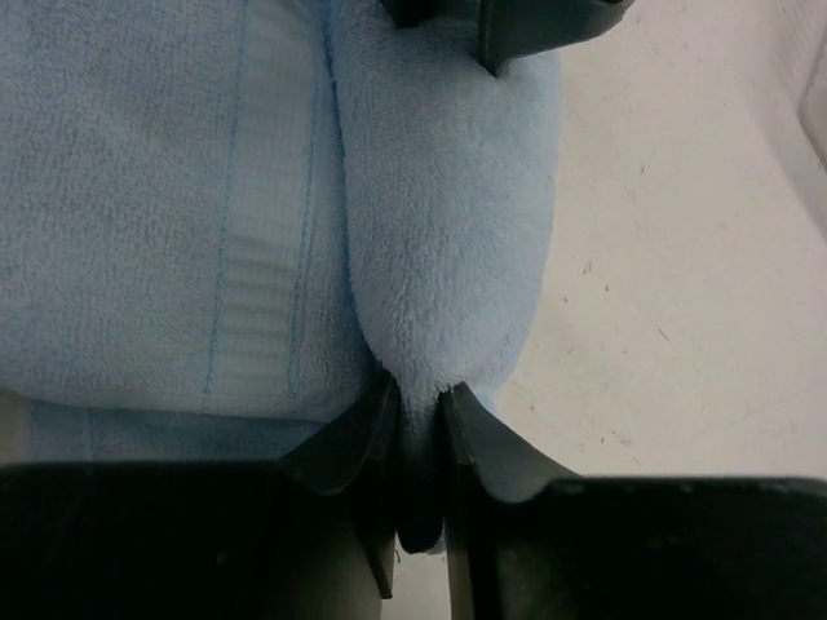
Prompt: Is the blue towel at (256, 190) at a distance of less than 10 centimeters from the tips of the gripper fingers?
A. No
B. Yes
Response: B

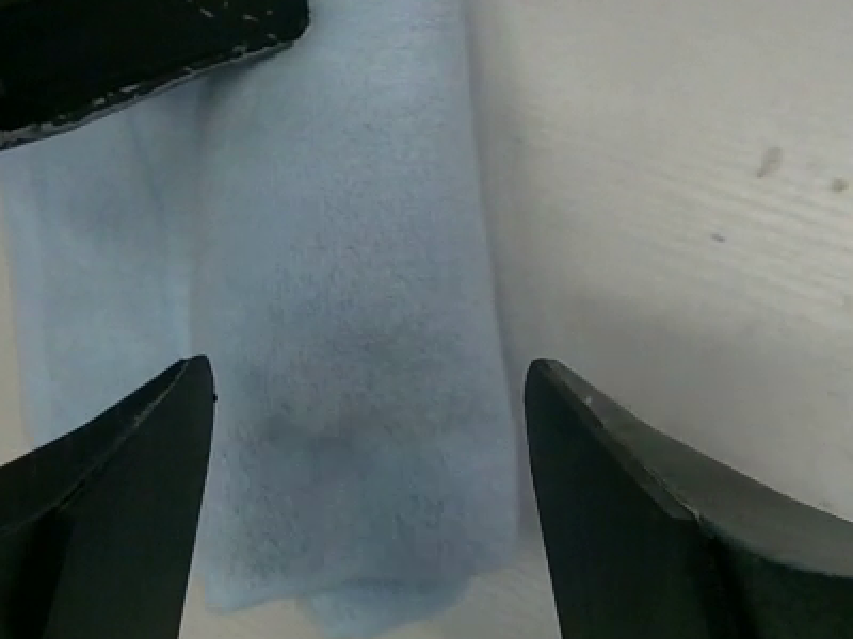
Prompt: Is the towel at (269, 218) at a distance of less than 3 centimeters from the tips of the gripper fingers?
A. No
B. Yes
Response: A

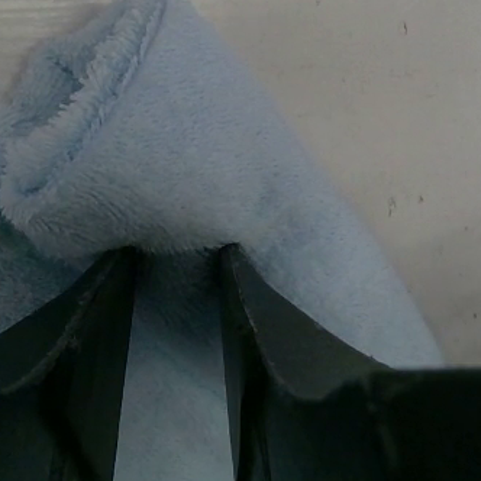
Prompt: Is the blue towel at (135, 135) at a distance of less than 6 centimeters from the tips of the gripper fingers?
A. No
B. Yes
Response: B

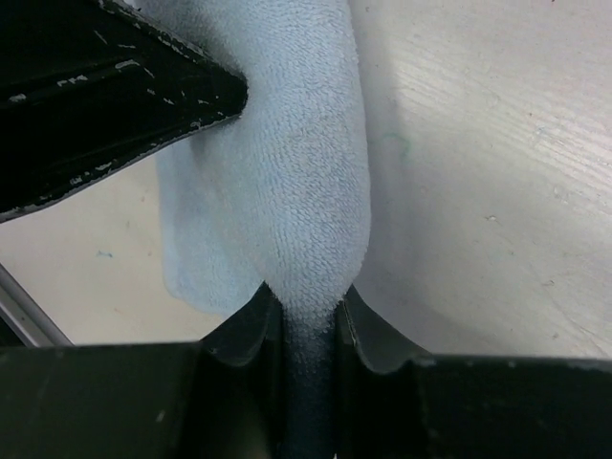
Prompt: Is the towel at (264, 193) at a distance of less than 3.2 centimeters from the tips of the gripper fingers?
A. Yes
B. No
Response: B

